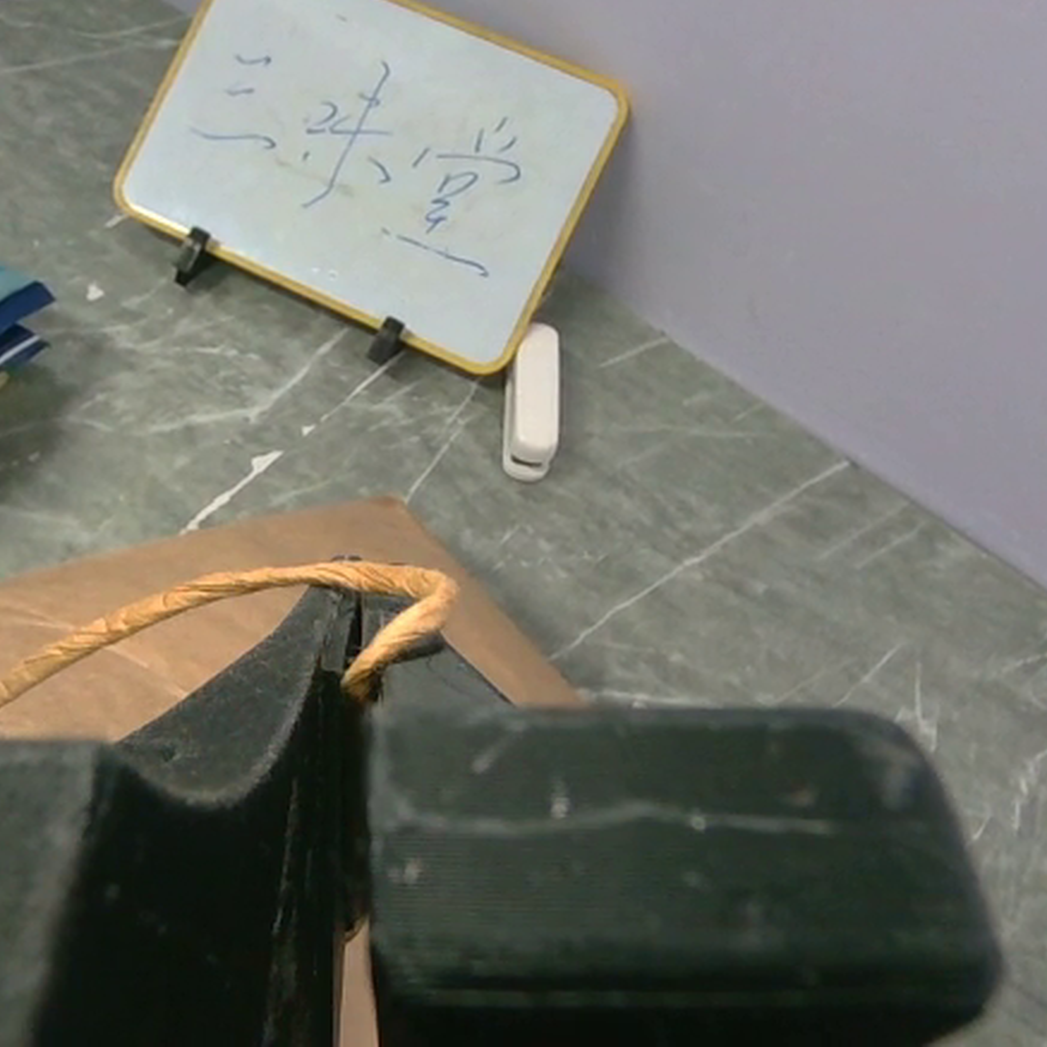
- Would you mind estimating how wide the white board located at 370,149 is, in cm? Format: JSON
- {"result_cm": 20.8}
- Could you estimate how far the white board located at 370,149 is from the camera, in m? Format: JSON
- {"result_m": 0.627}
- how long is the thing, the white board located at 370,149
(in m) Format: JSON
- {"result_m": 0.296}
